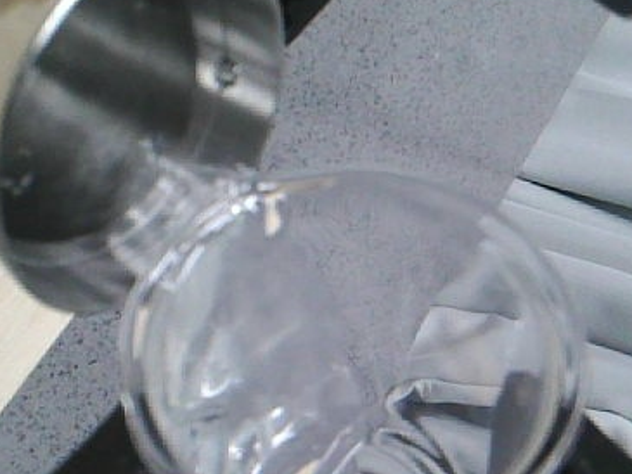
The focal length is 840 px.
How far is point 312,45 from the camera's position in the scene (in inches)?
14.49

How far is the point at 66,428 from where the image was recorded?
32.9cm

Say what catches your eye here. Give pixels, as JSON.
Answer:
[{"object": "glass beaker", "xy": [347, 365]}]

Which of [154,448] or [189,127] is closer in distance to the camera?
[154,448]

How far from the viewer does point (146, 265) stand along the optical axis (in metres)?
0.113

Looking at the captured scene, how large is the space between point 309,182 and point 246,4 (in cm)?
2.5

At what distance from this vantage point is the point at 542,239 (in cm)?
59.8

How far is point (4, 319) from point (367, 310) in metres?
0.170

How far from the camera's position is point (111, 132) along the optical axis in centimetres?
11.2

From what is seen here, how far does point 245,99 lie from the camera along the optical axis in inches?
4.74

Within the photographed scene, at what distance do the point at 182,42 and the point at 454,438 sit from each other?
0.071 m

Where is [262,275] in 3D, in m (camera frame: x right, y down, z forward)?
(-0.008, 0.005, 0.121)

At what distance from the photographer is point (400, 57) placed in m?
0.433

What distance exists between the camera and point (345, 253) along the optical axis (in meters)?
0.123

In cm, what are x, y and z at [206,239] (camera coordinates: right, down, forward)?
(-1.5, 0.0, 11.4)

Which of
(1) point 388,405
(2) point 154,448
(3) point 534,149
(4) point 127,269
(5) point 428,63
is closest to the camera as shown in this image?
(2) point 154,448

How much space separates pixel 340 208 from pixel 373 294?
1.7cm

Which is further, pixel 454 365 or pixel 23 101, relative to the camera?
pixel 454 365
